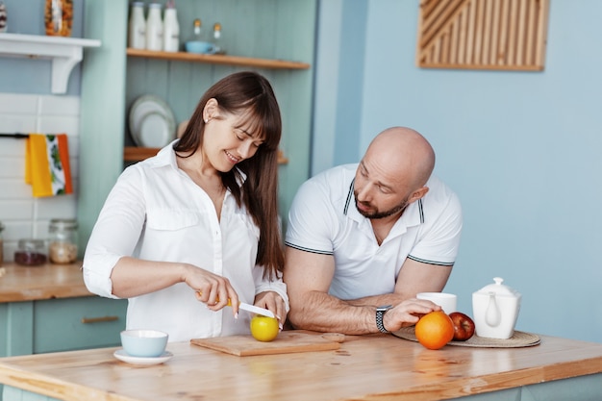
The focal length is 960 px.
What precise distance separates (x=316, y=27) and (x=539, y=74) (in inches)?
47.8

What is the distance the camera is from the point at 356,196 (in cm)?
279

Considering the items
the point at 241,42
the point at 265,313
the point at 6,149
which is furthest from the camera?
the point at 241,42

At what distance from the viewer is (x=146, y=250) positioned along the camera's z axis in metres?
2.51

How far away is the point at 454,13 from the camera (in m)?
4.56

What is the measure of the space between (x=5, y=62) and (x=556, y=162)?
2.37 meters

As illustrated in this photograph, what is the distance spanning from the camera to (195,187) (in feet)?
8.46

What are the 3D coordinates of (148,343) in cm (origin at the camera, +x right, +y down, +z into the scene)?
(-34, 32, 212)

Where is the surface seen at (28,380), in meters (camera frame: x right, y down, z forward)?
(-0.58, 0.38, 2.03)

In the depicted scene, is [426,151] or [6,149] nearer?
[426,151]

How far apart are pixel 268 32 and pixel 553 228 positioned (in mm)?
1752

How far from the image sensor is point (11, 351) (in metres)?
3.45

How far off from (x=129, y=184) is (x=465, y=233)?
2354mm

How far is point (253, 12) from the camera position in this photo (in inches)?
189

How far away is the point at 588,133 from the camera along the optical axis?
4008 mm

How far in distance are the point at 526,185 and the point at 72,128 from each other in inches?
79.4

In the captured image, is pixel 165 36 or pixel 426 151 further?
pixel 165 36

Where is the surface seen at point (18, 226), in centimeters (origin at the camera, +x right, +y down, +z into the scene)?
(-120, 11, 409)

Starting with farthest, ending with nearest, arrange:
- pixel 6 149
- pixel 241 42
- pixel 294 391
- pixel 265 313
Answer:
1. pixel 241 42
2. pixel 6 149
3. pixel 265 313
4. pixel 294 391

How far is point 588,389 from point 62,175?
2422mm

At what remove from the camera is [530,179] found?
4234 millimetres

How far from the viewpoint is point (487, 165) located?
14.5 feet

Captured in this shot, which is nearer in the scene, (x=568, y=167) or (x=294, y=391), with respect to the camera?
(x=294, y=391)
